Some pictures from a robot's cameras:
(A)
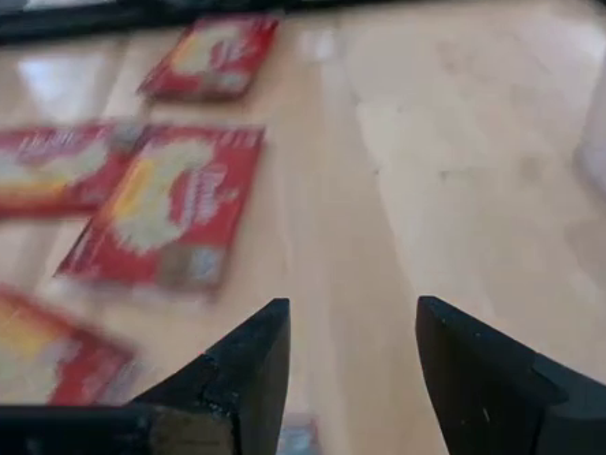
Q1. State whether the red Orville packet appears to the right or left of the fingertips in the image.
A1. Left

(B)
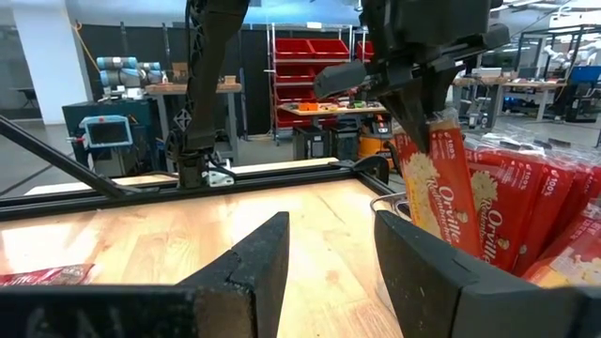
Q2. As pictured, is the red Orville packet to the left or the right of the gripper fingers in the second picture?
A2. Right

